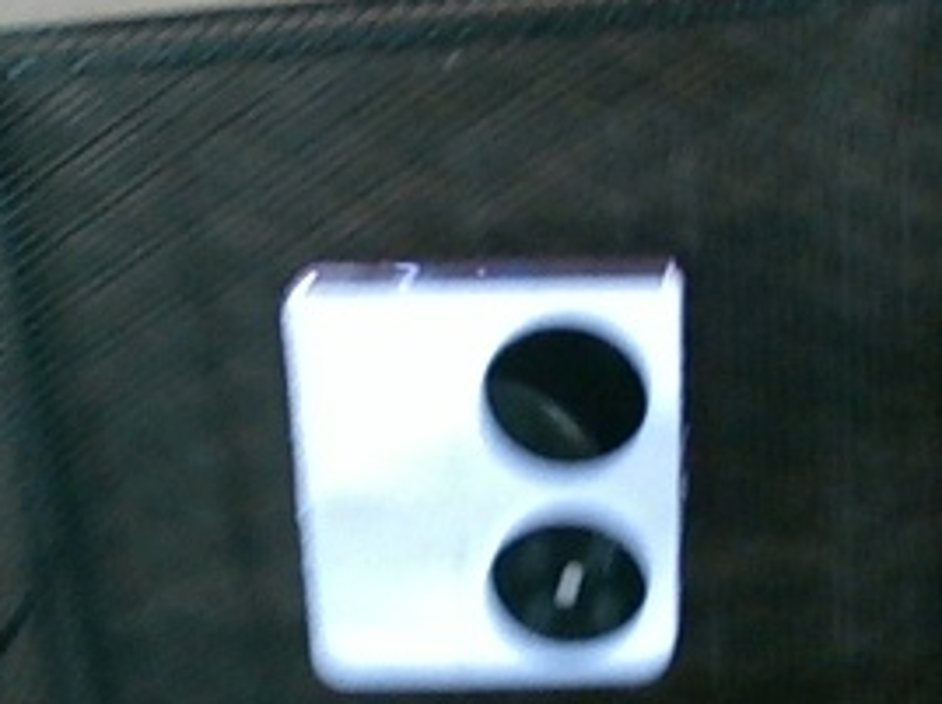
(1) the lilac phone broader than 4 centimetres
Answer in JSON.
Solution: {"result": true}
